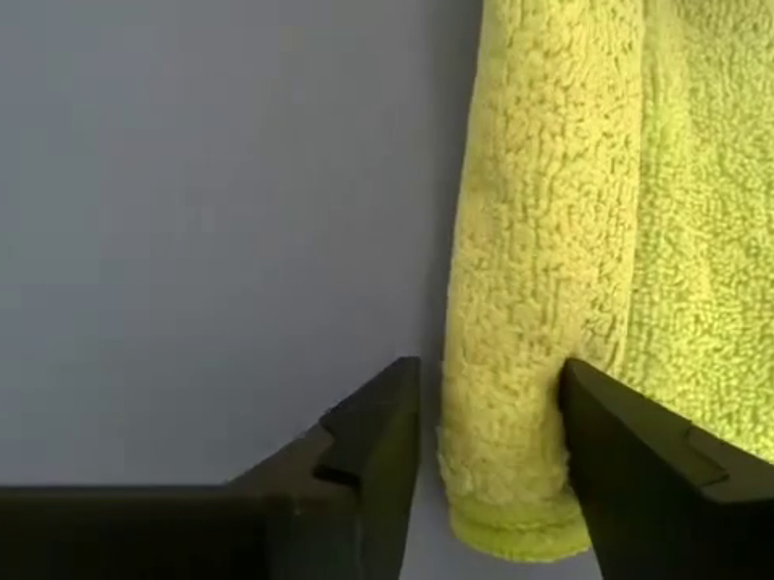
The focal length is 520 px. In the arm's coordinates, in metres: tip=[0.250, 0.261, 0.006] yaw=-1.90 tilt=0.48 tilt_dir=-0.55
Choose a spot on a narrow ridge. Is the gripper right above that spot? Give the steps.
Narrow ridge: at (539, 242)
Where the gripper would land: (484, 380)
Offset right in the image ≈ 0.008 m
Offset up in the image ≈ 0.026 m
Image right, in the arm's axes = (cos(yaw), sin(yaw)) = (cos(-1.90), sin(-1.90)) = (-0.323, -0.946)
Image up, in the arm's axes = (-sin(yaw), cos(yaw)) = (0.946, -0.323)
Move = offset right · image right + offset up · image up = 0.008 · (-0.323, -0.946) + 0.026 · (0.946, -0.323) = (0.022, -0.016) m
New position = tip + move = (0.250, 0.261) + (0.022, -0.016) = (0.272, 0.245) m
Distance to move = √(0.022² + (-0.016)²) = 0.027 m
Lined up (within 0.02 m)? 0.027 ≥ 0.02, so no
